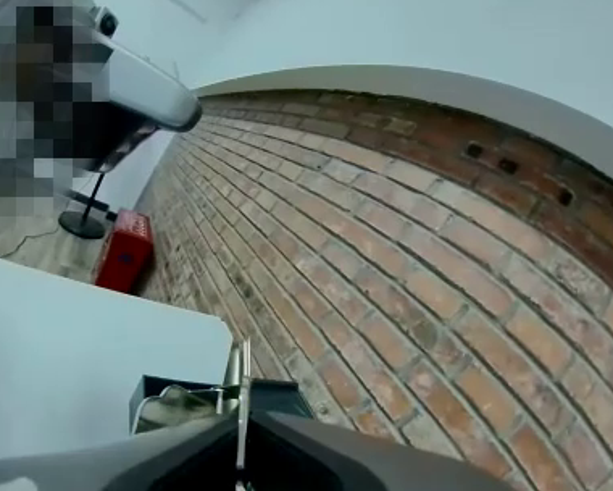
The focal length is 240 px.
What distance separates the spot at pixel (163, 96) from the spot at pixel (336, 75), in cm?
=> 71 centimetres
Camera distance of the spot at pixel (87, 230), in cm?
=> 153 centimetres
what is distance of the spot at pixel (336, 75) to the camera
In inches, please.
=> 26 inches
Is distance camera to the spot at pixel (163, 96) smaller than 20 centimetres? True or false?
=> true
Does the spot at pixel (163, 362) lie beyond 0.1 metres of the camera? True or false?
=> true
